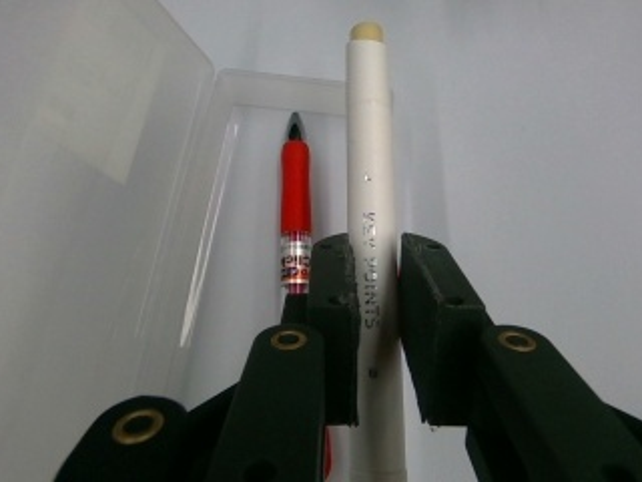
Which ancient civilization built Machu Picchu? The Inca civilization built Machu Picchu.
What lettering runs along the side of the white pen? It says KEY POINTS.
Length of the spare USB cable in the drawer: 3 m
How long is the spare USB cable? 3 m
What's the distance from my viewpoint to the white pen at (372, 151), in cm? approx. 9.8 centimeters
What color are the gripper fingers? The gripper fingers are black.
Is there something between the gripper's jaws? Yes, there is.
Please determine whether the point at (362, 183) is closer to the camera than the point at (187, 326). yes
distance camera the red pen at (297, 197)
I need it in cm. approx. 16.6 centimeters
